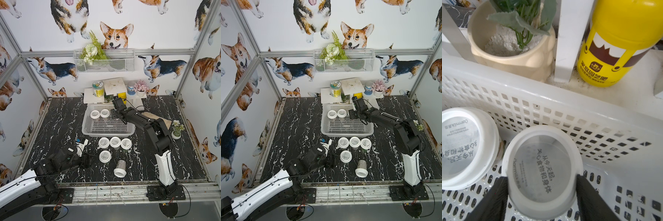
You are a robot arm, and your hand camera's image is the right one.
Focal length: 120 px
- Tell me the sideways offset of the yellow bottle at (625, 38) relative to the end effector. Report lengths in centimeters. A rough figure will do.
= 8 to the right
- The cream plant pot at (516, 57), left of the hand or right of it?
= left
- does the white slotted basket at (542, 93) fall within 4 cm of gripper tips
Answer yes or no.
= no
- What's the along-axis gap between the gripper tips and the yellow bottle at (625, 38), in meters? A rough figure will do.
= 0.07
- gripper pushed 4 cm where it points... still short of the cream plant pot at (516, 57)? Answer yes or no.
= yes
